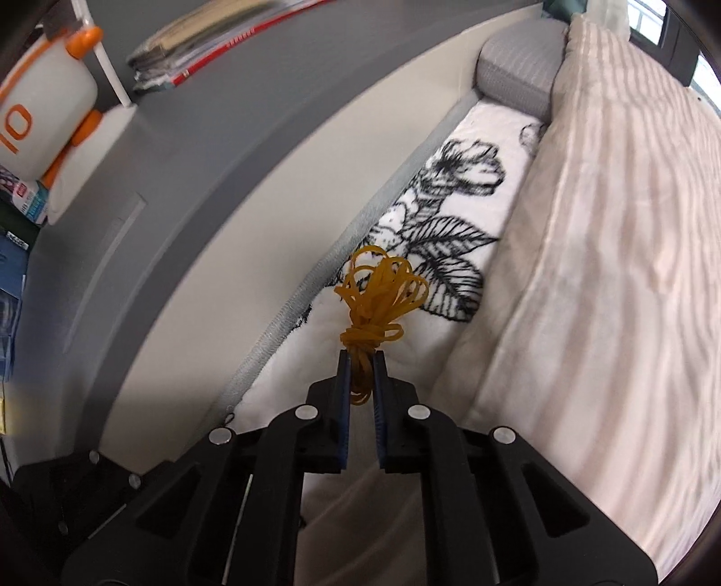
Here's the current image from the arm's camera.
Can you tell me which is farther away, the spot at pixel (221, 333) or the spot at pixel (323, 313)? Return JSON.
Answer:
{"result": "spot at pixel (323, 313)"}
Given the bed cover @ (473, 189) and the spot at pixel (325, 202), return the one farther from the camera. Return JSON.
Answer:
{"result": "bed cover @ (473, 189)"}
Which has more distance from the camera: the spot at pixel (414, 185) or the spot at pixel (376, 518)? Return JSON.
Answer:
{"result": "spot at pixel (414, 185)"}
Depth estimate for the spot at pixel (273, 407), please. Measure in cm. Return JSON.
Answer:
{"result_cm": 16.2}
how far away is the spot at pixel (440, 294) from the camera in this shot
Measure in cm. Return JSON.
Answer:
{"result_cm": 16.0}
